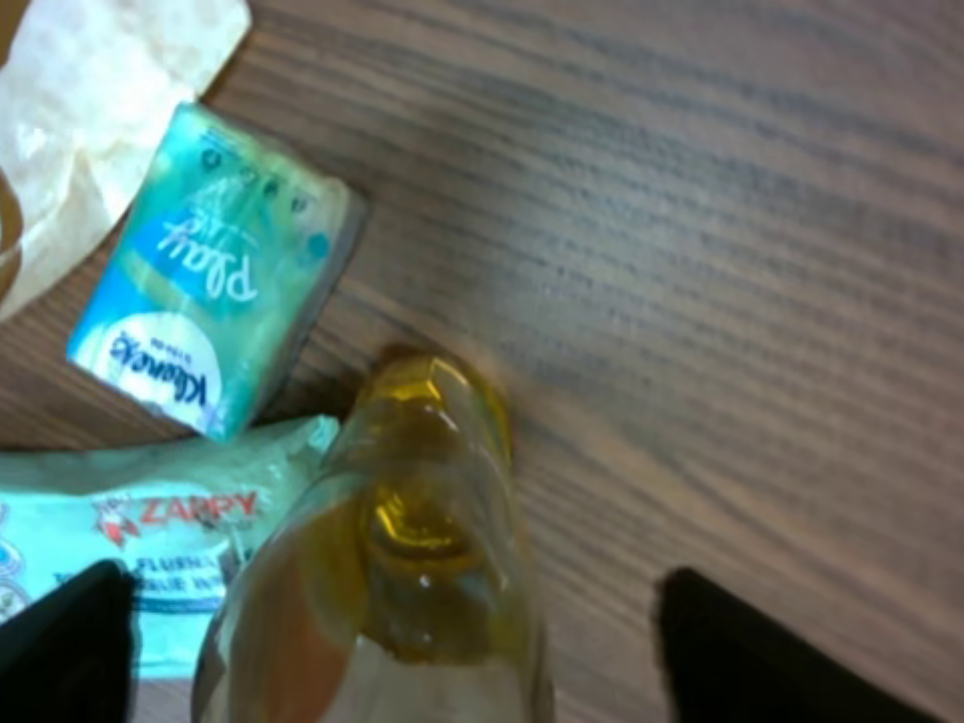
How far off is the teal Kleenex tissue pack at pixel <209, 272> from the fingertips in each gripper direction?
Measured from the fingertips in the gripper frame, the teal Kleenex tissue pack at pixel <209, 272> lies 53 mm left, 22 mm up and 88 mm forward.
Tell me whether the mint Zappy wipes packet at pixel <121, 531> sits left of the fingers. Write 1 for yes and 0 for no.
1
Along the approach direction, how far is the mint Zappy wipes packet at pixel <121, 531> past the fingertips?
Measured along the approach axis, the fingertips are short of the mint Zappy wipes packet at pixel <121, 531> by 69 mm.
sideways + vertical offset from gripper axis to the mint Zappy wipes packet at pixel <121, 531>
In the end effector's frame, pointing the fingers straight at the mint Zappy wipes packet at pixel <121, 531> calls for a shift of 80 mm left and 45 mm down.
